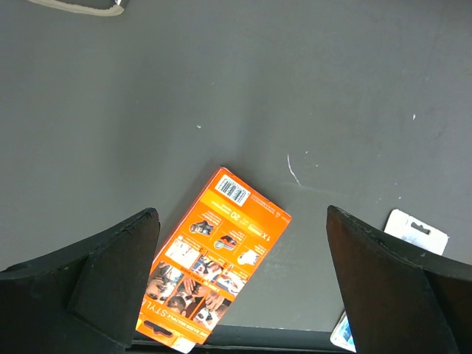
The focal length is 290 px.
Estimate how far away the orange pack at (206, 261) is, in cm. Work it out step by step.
True size: about 20.0 cm
Edges: (152, 338), (256, 192)
Size in the image = sqrt((256 - 152)^2 + (338 - 192)^2) = 179 px
Depth = focal length * true size / size in the image = 290 * 20.0 / 179 = 32.4 cm
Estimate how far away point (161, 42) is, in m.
0.296
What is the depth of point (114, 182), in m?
0.302
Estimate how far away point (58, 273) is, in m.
0.070
